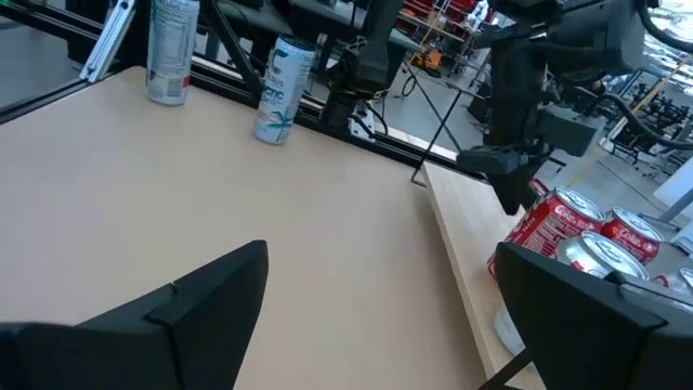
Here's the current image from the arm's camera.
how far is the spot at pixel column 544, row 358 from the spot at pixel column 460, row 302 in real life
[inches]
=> 14.1 in
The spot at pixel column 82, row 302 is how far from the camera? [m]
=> 0.248 m
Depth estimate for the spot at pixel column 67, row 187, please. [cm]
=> 33.3 cm
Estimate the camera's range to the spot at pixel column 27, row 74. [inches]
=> 75.8 in
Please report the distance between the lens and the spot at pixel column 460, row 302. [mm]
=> 420 mm
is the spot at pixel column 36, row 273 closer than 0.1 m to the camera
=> no
